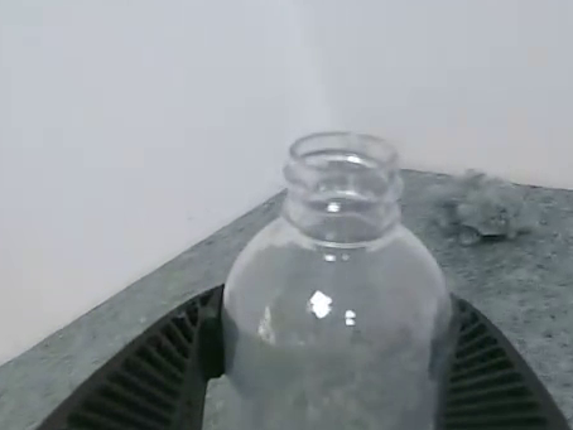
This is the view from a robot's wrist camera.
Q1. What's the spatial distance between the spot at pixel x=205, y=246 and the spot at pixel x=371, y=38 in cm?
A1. 25.7 centimetres

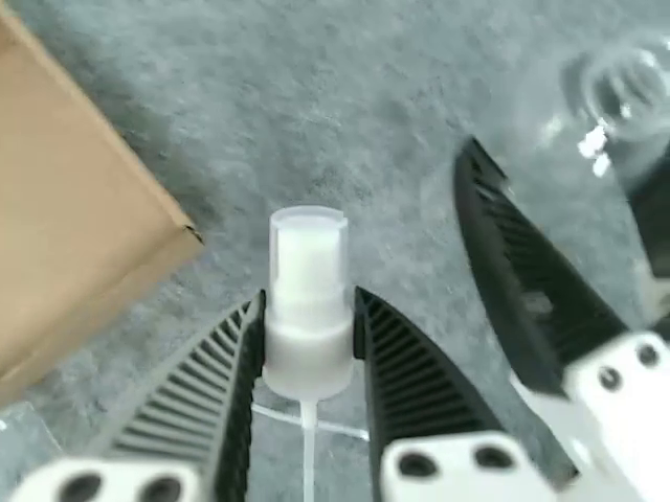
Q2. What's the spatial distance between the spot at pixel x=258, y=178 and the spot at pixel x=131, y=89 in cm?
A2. 8.2 centimetres

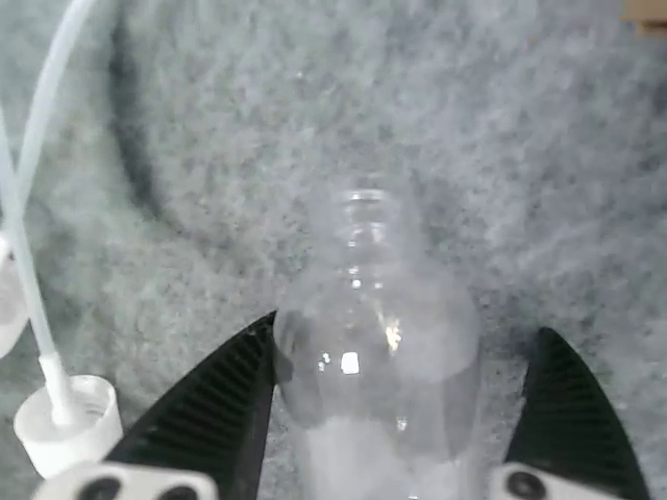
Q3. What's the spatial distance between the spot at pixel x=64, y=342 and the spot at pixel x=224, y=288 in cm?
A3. 5.0 centimetres

